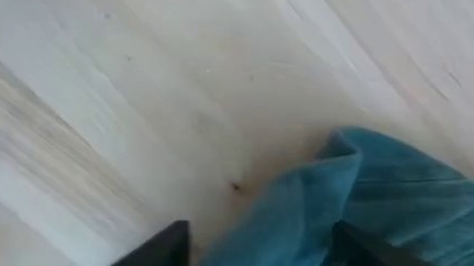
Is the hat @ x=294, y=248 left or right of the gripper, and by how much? Right 0.009 metres.
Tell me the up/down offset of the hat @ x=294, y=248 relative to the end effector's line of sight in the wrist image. Down 0.005 metres.
